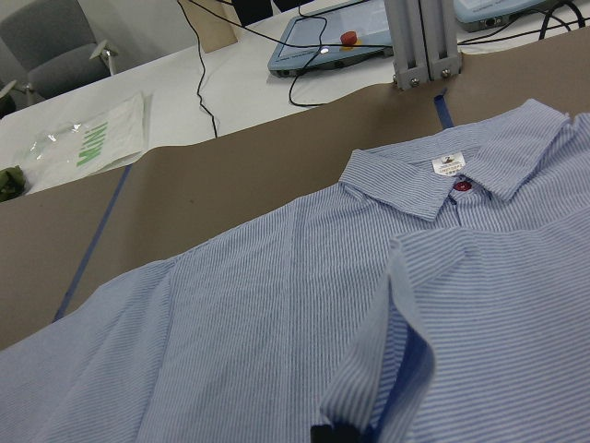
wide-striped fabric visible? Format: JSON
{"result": false}
